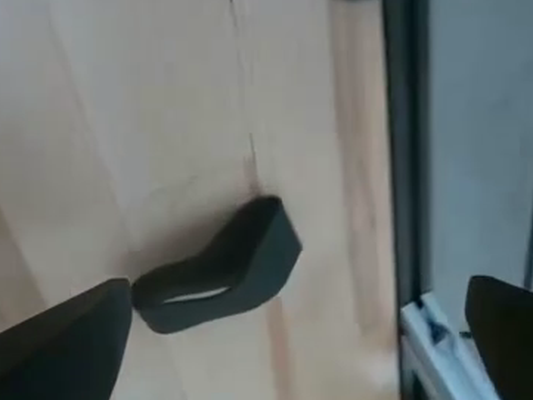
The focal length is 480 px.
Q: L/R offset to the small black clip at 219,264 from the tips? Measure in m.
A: left 0.023
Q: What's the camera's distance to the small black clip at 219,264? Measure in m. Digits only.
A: 0.149
